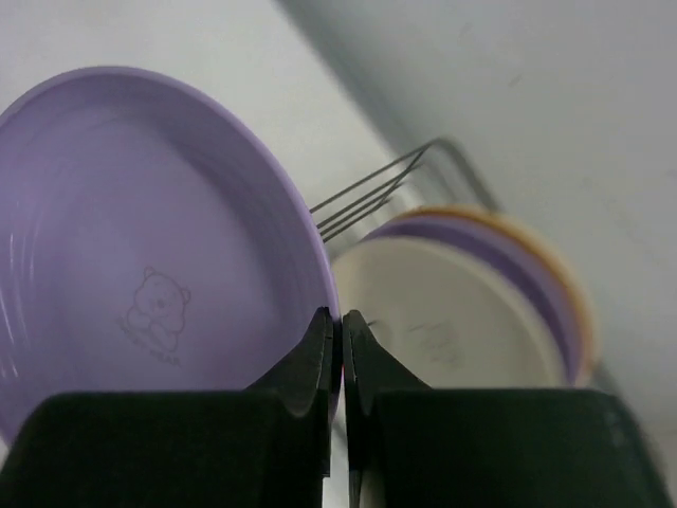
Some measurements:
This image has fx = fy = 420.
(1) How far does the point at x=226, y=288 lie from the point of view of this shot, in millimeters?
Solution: 162 mm
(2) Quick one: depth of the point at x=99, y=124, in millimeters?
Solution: 151 mm
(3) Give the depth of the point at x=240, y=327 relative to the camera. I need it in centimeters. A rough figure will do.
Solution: 16 cm
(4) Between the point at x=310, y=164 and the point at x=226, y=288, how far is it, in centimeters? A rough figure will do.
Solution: 31 cm
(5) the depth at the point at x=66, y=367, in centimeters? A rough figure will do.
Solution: 17 cm
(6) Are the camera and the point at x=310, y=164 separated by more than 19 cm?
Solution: yes
